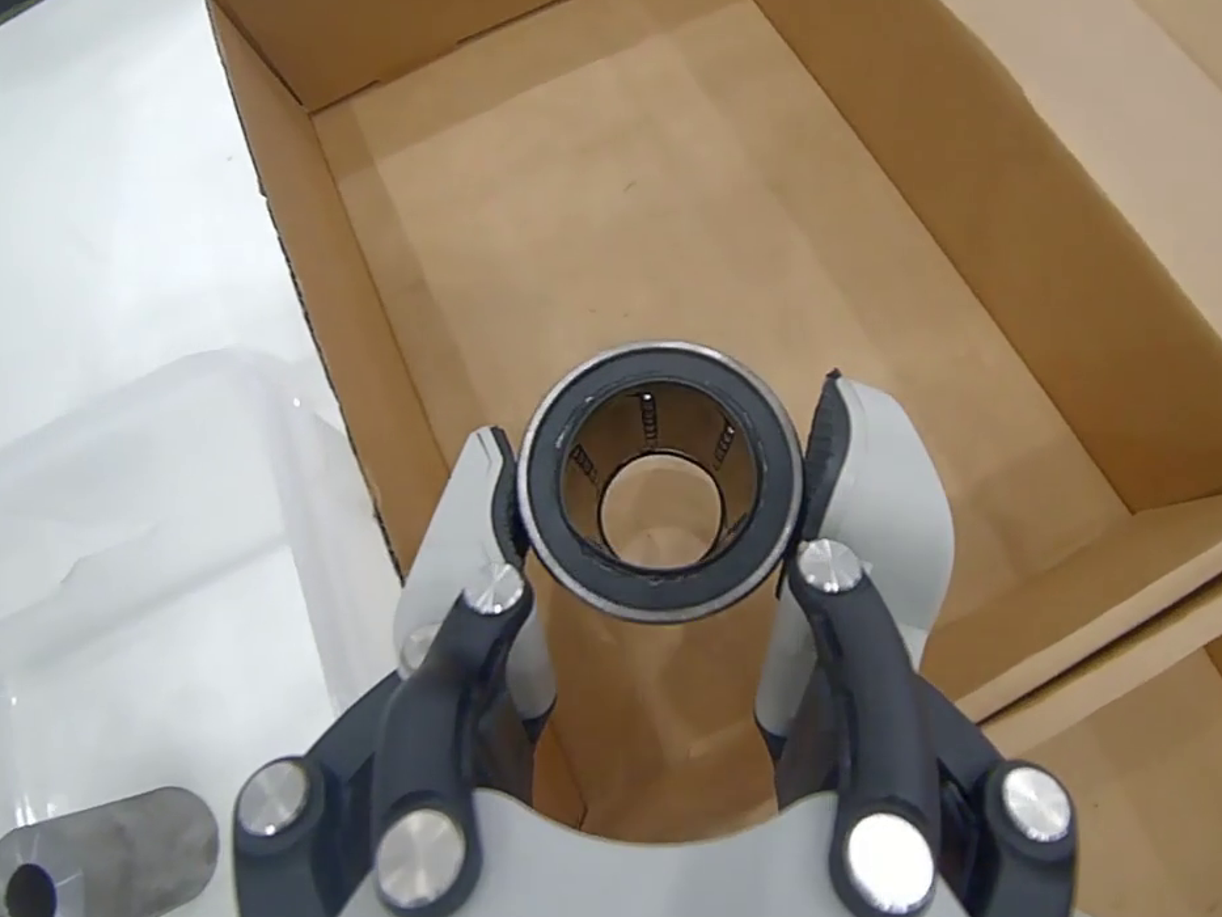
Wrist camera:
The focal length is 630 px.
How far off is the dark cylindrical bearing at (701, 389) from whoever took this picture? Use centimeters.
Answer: 11.8 cm
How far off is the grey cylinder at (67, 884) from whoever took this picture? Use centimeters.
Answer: 14.7 cm
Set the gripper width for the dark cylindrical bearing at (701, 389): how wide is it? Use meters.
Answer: 0.049 m
